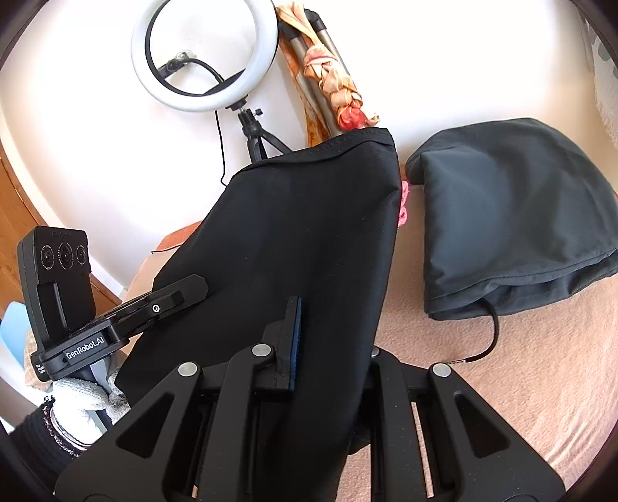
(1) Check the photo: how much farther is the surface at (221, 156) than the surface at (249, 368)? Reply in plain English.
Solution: Depth-wise, the surface at (221, 156) exceeds the surface at (249, 368) by 40.1 cm.
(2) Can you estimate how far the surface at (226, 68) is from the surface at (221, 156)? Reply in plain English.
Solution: A straight line from the surface at (221, 156) to the surface at (226, 68) would be 19.5 cm long.
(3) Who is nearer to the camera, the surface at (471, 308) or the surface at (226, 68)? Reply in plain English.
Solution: Comparing the surface at (471, 308) and the surface at (226, 68), the smaller distance from the camera belongs to the surface at (471, 308).
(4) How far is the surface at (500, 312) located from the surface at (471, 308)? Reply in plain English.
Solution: The segment joining the surface at (500, 312) and the surface at (471, 308) has a length of 2.6 cm.
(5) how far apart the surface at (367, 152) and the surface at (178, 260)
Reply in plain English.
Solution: The distance from the surface at (367, 152) to the surface at (178, 260) is 14.5 cm.
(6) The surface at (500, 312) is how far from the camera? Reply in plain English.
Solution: The surface at (500, 312) sits 13.1 cm from the camera.
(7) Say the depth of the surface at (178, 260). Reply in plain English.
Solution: The surface at (178, 260) appears at a camera distance of 15.0 cm.
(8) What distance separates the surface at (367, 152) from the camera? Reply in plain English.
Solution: The camera is separated from the surface at (367, 152) by 13.2 cm.
